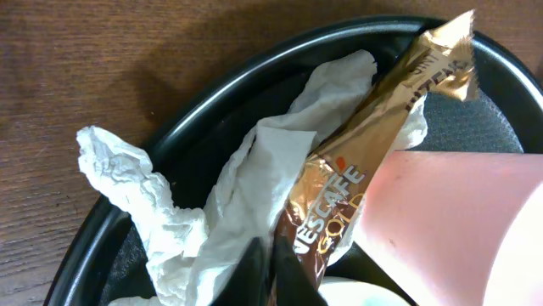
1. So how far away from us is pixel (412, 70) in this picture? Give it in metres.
0.125 metres
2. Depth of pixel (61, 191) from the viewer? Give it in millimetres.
113 millimetres
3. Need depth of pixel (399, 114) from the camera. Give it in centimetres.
11.7 centimetres
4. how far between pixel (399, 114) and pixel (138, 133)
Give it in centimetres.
11.3 centimetres
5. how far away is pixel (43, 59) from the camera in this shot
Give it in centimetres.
10.5 centimetres
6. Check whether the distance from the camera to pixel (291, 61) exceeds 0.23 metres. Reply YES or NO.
NO
